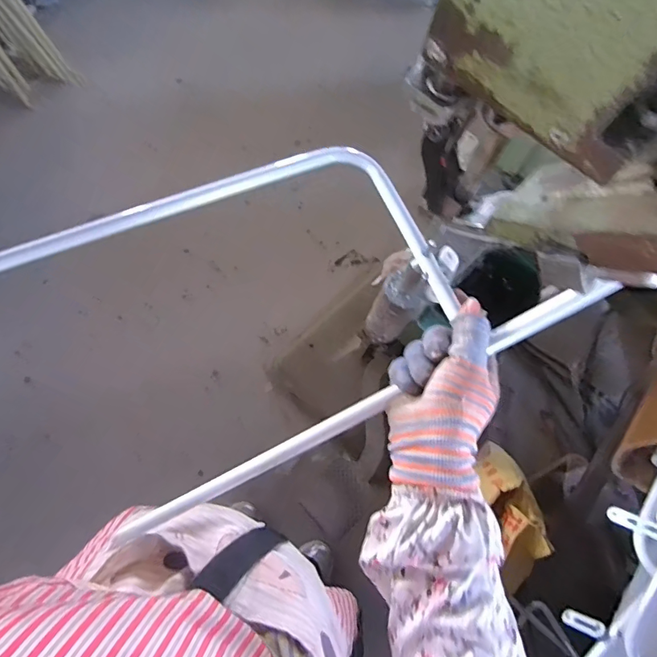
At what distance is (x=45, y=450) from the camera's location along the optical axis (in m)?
1.321

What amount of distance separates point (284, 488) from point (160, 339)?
642 millimetres

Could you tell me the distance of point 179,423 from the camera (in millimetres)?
1450

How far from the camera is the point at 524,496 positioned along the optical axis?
0.942m

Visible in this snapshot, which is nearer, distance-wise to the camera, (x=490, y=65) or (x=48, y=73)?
(x=490, y=65)

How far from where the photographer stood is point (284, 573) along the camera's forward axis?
17.34 inches

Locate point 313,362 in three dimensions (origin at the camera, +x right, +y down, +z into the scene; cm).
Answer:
(-4.4, 9.1, 123.7)

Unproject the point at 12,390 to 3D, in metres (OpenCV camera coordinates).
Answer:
(-0.985, 0.191, 1.339)

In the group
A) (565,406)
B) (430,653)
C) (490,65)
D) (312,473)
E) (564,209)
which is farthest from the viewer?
(565,406)

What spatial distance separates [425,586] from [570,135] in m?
0.263

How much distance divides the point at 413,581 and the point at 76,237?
1.155 ft

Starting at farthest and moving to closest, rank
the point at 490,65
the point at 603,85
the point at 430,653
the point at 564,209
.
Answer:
1. the point at 430,653
2. the point at 564,209
3. the point at 490,65
4. the point at 603,85

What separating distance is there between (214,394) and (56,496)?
0.542 metres

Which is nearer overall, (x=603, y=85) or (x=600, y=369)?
(x=603, y=85)

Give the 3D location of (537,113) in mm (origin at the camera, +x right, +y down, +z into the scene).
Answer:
(82, -85, 172)

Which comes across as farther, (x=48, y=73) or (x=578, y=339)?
(x=48, y=73)

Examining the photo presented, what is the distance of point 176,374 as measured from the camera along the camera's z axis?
147.4 centimetres

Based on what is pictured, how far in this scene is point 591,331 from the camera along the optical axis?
1440 millimetres

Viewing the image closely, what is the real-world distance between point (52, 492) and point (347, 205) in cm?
128.2

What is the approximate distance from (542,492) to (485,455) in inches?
7.17

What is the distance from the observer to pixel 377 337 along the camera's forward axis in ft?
1.650

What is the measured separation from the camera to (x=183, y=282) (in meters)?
1.421

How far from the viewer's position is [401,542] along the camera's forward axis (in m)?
0.285
